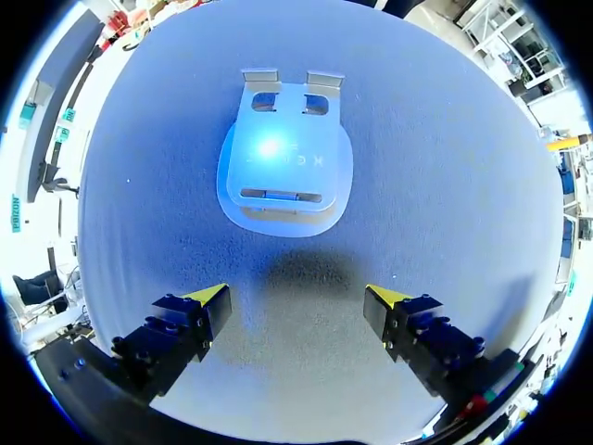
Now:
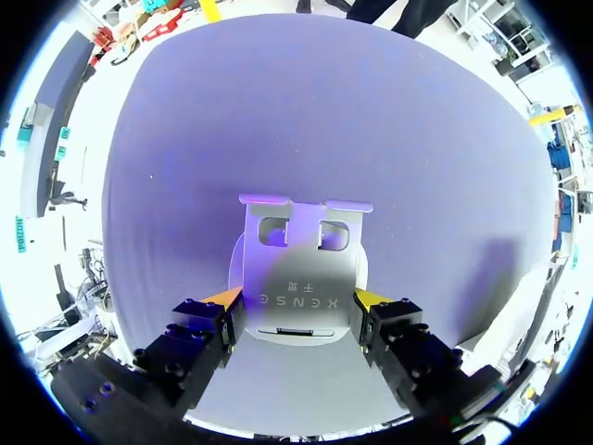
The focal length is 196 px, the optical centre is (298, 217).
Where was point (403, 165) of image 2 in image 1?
[454, 202]
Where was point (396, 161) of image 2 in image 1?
[448, 197]
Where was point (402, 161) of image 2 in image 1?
[454, 197]
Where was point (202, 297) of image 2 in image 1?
hidden
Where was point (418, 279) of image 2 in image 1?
hidden
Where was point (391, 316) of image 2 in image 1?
on the gripper
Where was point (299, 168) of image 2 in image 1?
hidden
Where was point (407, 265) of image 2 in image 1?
hidden
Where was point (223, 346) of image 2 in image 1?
on the gripper
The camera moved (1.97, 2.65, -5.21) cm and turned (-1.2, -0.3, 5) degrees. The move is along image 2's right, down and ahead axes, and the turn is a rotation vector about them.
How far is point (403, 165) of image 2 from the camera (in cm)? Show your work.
Match in image 1: (454, 202)
Lens distortion: too large to triangulate
Estimated depth: about 17.1 cm
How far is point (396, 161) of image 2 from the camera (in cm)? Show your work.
Match in image 1: (448, 197)
Lens distortion: too large to triangulate
Estimated depth: about 17.1 cm
